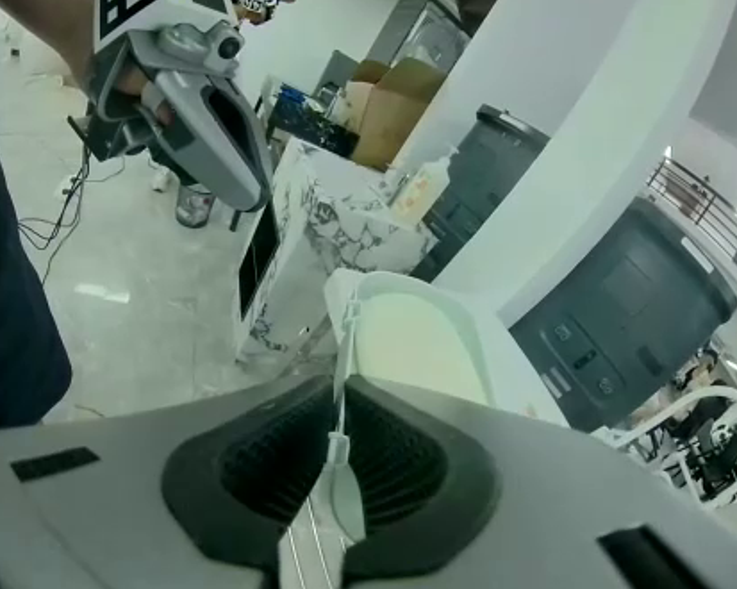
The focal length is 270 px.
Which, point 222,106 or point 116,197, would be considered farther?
point 116,197

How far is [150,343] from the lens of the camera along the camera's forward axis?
2.803ft

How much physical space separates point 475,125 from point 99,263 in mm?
1856

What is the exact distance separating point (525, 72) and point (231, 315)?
1.79 metres

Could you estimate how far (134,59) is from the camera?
8.5cm

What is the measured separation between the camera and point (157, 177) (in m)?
1.26

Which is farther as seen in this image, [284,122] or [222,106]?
[284,122]

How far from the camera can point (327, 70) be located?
106.11 inches

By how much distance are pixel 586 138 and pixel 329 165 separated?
2.719 feet

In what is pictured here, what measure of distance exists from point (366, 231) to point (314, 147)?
448 millimetres

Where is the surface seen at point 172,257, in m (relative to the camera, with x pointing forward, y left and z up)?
(1.123, 0.961, 0.148)

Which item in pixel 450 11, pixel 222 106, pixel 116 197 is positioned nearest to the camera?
pixel 222 106

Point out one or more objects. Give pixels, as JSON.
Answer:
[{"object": "soap dish", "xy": [422, 345]}]

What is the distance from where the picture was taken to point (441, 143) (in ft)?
4.10

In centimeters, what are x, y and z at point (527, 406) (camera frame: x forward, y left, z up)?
(53.9, -34.0, -24.9)

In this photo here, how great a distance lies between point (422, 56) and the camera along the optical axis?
1597 millimetres

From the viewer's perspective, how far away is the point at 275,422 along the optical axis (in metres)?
0.08

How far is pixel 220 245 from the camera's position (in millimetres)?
1355
